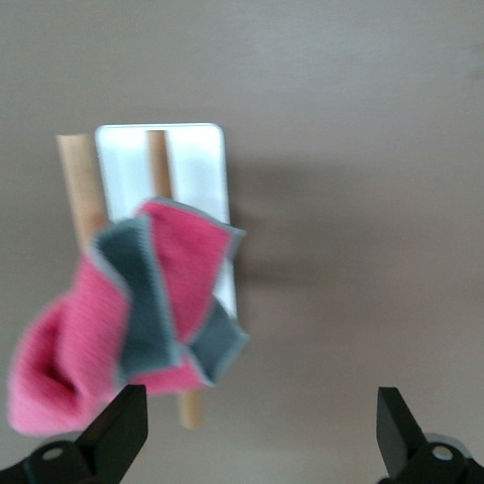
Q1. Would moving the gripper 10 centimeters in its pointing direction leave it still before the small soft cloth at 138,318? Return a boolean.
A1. False

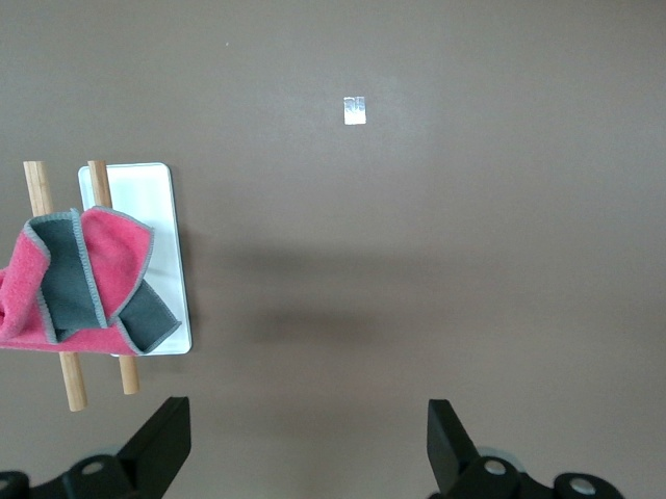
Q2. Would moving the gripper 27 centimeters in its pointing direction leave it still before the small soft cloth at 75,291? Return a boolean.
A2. False

